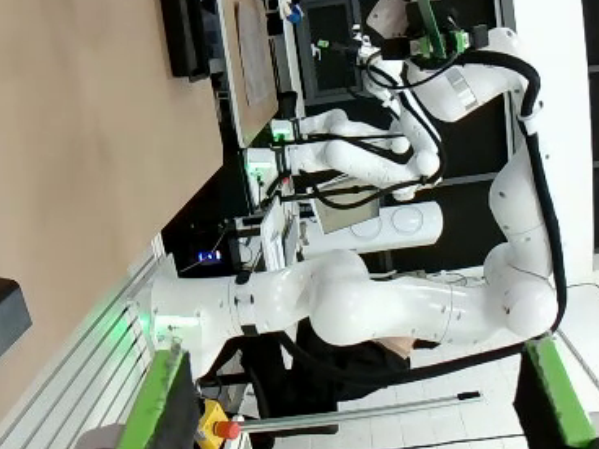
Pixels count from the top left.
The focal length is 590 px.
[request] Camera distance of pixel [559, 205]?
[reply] about 4.771 meters
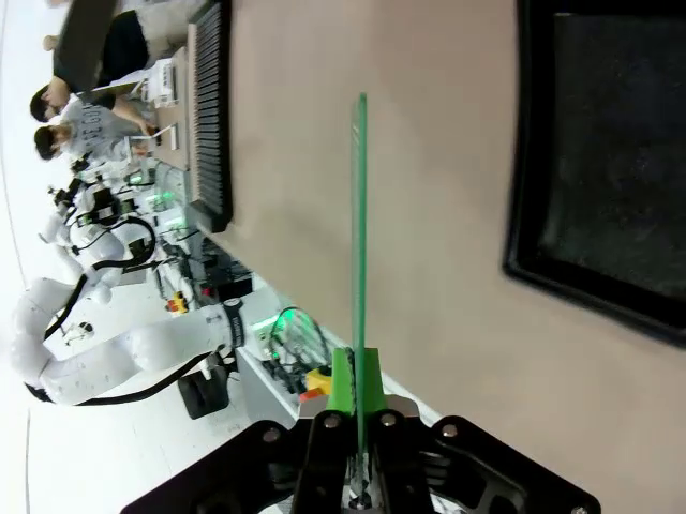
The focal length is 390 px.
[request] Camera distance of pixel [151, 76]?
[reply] about 1.945 meters
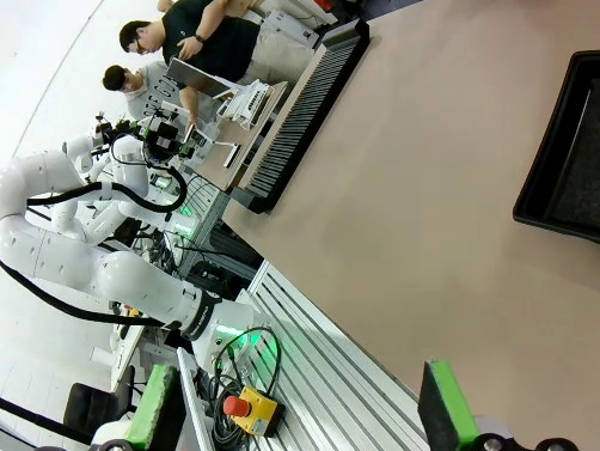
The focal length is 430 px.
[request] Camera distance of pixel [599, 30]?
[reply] about 0.348 meters
